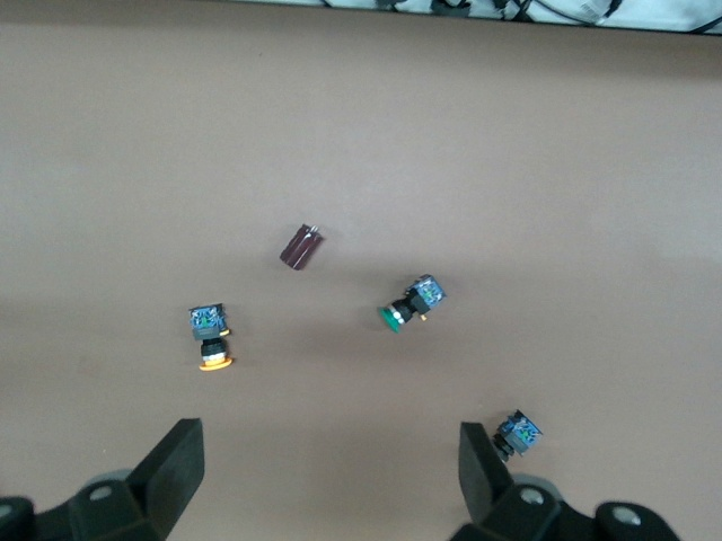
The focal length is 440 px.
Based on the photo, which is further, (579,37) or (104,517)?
(579,37)

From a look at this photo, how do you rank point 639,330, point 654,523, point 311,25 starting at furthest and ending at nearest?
point 639,330 > point 311,25 > point 654,523

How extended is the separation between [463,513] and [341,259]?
0.381m

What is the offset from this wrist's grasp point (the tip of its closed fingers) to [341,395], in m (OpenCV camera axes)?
(-0.019, 0.100, 0.404)

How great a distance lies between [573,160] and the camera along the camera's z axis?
53.6cm

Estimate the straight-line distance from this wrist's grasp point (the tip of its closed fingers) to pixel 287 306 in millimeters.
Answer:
400

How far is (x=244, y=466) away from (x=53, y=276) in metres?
0.346

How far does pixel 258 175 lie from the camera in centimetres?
53.6

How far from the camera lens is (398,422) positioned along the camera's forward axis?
57.2 cm

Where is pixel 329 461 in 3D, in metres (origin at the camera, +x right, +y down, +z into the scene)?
(-0.045, 0.252, 0.578)

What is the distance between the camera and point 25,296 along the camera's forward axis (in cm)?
55.2

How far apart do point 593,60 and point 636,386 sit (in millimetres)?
417

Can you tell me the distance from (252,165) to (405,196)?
19.2 cm

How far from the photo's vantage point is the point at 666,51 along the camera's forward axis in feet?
1.717

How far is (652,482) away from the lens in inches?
22.93

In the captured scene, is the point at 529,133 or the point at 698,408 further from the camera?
the point at 698,408

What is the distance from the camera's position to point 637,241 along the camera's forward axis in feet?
1.796

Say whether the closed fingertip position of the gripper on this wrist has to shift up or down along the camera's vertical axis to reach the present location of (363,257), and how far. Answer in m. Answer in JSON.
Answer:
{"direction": "up", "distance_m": 0.078}

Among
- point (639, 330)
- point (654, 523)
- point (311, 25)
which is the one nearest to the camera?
point (654, 523)

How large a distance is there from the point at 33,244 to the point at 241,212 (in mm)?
268

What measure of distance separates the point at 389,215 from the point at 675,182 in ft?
1.178

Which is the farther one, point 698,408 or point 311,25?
point 698,408

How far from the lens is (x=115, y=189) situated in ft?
1.765

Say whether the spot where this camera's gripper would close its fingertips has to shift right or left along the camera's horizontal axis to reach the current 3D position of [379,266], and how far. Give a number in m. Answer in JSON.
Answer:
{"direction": "right", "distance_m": 0.031}

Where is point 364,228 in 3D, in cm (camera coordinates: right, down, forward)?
(0.1, -5.5, 54.4)

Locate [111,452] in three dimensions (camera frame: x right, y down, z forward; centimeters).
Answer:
(-33.6, 24.0, 57.5)

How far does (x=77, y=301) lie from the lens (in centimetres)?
55.3
